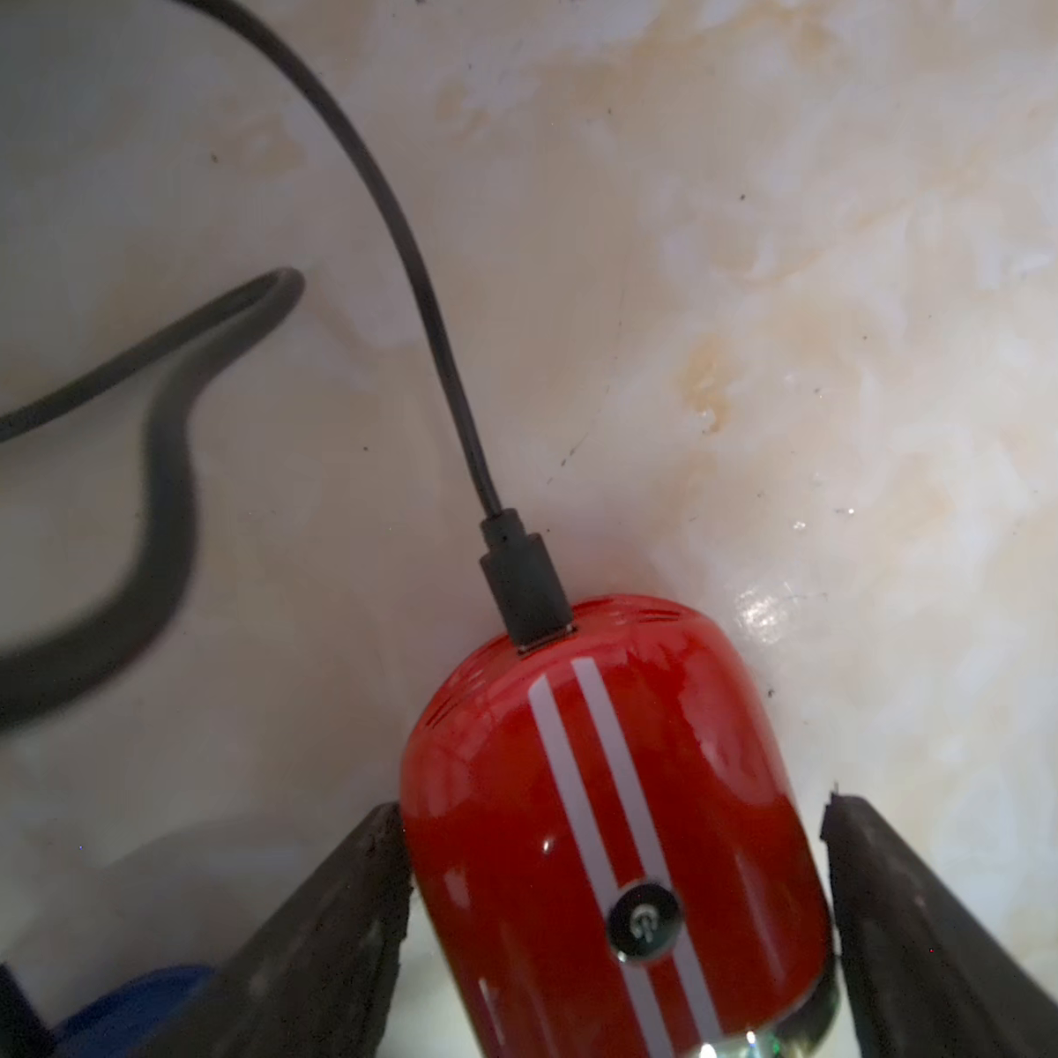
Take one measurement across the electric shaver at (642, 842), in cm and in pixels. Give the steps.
Actual span ≈ 4.8 cm
Edges: (432, 913), (789, 793)
Span in the image = √((789 − 432)² + (913 − 793)²) = 377 px
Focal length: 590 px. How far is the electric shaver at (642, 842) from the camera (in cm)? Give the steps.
Distance from the camera = focal length × actual span / span in the image = 590 × 4.8 / 377 = 7.5 cm
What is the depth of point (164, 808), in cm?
9.5
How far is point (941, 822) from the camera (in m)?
0.126
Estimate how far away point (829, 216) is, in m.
0.110
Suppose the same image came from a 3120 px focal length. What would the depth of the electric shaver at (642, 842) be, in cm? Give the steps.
Distance from the camera = focal length × actual span / span in the image = 3120 × 4.8 / 377 = 39.7 cm
